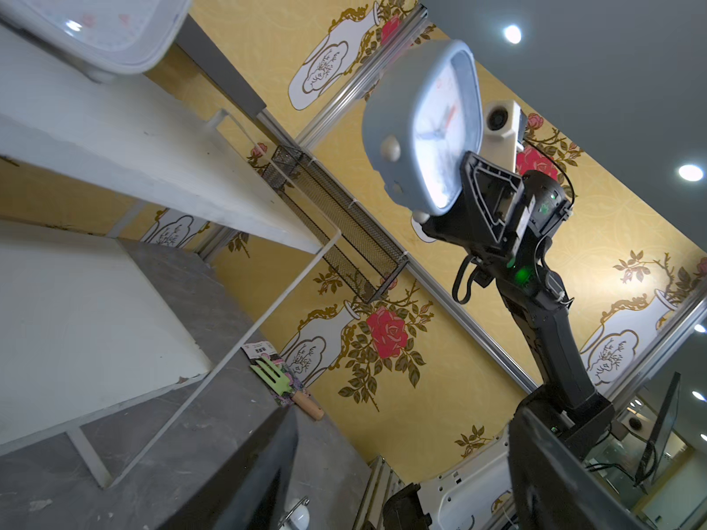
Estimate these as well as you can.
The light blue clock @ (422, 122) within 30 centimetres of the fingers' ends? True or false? true
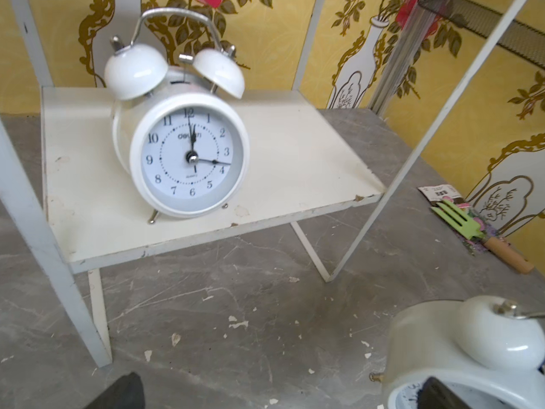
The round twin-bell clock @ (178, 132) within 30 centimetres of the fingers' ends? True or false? true
